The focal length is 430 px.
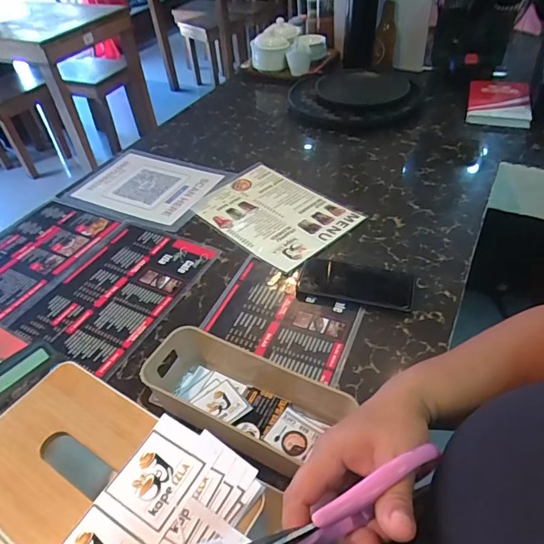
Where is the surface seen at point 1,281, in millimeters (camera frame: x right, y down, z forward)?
(-480, 16, 757)

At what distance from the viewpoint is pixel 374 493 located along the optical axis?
24.8 centimetres

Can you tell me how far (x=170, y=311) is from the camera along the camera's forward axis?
26.18 inches

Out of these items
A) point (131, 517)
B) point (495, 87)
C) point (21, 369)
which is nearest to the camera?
point (131, 517)

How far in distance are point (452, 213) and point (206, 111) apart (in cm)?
83.8

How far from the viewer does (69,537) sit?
303 mm

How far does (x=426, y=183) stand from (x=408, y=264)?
0.919 feet

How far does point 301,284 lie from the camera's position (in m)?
0.666

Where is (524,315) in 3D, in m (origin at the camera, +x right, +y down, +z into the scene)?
(0.218, 0.038, 0.370)

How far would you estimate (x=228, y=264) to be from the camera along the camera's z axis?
2.424 feet

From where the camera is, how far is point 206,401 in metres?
0.535

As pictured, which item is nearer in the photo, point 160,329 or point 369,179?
point 160,329

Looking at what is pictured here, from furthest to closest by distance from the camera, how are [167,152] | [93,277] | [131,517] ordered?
[167,152] > [93,277] > [131,517]

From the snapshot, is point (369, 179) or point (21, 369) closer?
point (21, 369)

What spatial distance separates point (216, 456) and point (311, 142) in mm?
899

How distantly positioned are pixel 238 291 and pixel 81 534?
415 mm

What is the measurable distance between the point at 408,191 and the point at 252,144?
424mm

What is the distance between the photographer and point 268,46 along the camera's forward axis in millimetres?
1562

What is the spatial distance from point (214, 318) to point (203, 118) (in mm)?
834

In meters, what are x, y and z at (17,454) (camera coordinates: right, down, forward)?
(-0.212, 0.151, 0.355)

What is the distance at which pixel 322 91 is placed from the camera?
4.330 feet

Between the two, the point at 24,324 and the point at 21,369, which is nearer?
the point at 21,369

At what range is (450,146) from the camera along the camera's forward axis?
1021mm
